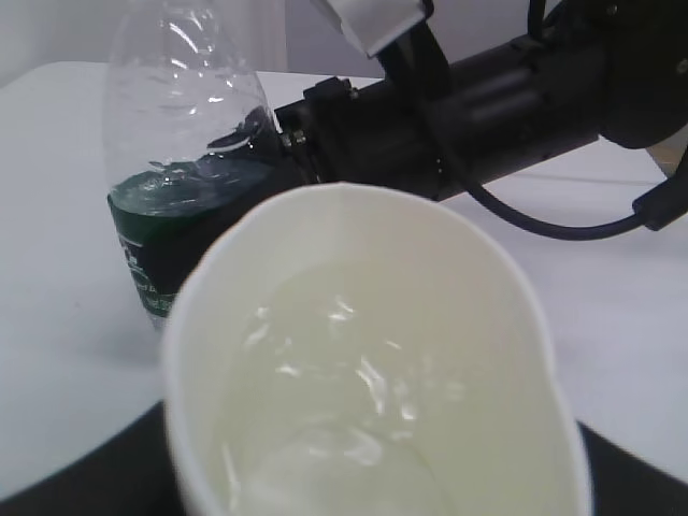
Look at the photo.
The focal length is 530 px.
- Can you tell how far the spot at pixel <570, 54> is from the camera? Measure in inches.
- 7.8 in
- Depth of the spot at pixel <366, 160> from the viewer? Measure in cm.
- 19.0 cm
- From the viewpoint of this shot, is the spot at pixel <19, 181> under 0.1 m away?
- no
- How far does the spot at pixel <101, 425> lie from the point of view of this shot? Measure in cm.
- 20.8 cm
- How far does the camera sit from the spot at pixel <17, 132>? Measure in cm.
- 41.3 cm
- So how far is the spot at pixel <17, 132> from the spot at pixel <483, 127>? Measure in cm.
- 37.6 cm
